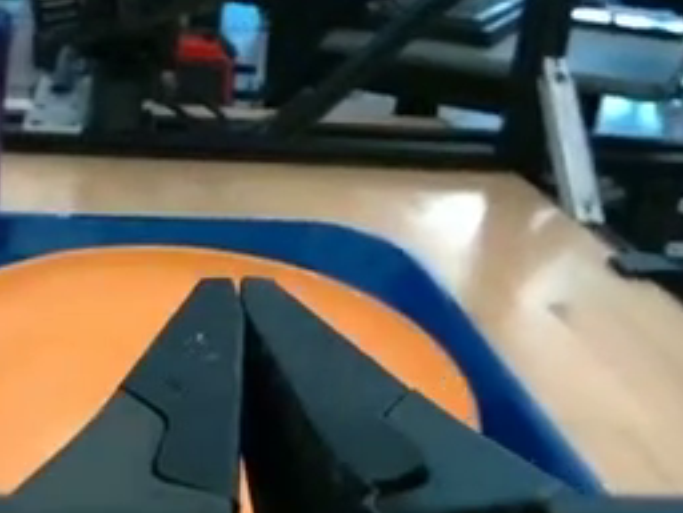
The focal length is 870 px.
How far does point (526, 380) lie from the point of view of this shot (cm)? 50.6
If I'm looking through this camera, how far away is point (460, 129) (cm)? 87.3
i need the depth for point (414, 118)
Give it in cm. 96.9
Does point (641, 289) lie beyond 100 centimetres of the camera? no
